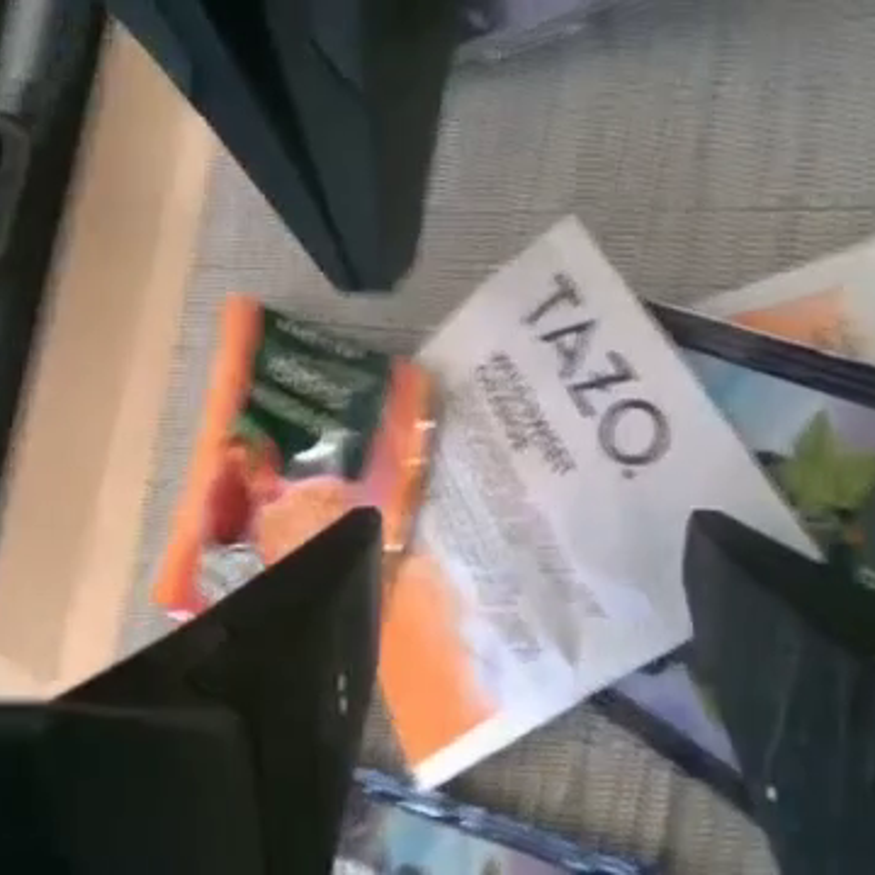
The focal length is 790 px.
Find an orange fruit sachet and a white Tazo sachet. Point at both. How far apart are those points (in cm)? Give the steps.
Orange fruit sachet: at (290, 463), depth ≈ 15.2 cm
White Tazo sachet: at (531, 487), depth ≈ 12.7 cm
Difference in the image plane ≈ 4.4 cm
Depth difference = 15.2 − 12.7 = 2.5 cm
Straight-line distance = √(difference in the image plane² + depth difference²) = √(4.4² + 2.5²) = 5.1 cm
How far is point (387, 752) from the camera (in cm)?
14.0
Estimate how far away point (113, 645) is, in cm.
18.8
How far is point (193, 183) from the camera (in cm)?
20.0
